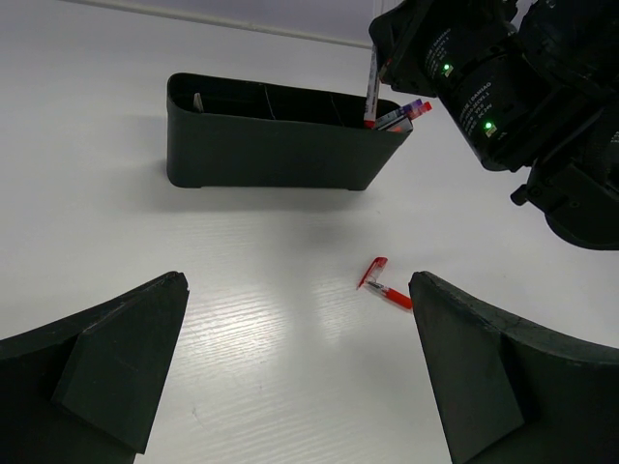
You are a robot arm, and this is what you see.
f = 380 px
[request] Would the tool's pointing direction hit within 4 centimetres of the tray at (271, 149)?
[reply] no
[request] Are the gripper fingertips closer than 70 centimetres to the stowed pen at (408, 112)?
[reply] yes
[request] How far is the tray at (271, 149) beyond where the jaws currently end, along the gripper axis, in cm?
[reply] 20.7 centimetres
